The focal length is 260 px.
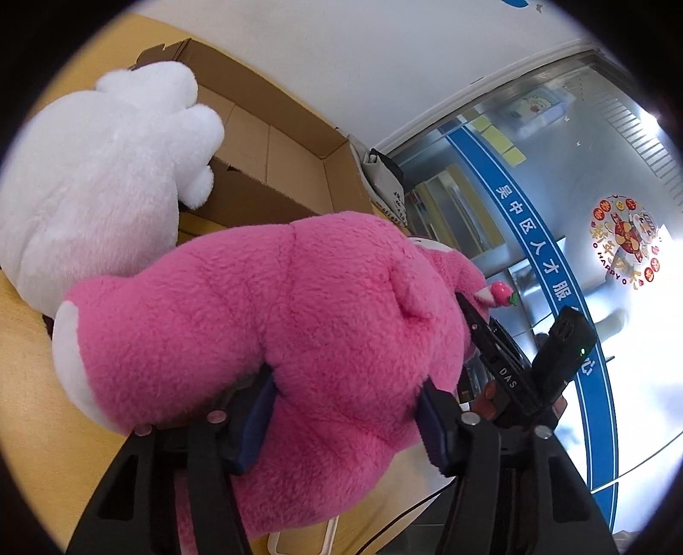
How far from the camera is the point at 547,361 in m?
0.182

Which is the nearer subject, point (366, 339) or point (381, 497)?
point (366, 339)

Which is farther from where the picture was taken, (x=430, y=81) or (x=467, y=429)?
(x=430, y=81)

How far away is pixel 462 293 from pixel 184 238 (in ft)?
0.866

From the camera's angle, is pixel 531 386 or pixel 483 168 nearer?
pixel 531 386

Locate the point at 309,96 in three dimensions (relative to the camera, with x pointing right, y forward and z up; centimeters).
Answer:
(-11.4, 72.7, 70.9)

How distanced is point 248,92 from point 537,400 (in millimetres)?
619

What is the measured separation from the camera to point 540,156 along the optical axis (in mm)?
554

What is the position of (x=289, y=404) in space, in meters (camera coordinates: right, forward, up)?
(-0.020, 0.095, -0.042)

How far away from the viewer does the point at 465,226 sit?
73.7cm

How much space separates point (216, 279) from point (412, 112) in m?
1.094

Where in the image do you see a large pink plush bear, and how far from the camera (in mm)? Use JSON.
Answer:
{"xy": [265, 325], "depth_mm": 95}

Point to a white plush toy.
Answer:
(94, 171)

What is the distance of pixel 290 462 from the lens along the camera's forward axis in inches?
3.14

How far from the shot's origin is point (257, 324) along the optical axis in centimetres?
9.4

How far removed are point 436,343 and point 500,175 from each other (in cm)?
81.9

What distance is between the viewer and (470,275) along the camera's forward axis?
0.698 ft

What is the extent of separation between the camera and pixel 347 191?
432 mm

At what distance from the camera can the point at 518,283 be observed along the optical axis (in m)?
0.621
